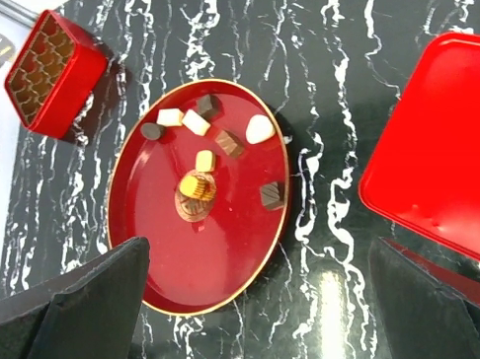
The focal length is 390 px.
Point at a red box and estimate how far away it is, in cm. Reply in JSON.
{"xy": [54, 73], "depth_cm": 69.5}
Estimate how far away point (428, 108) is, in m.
0.37
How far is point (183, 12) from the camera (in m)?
0.60
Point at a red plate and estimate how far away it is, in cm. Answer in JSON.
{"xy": [205, 260], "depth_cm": 48.2}
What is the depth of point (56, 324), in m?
0.08
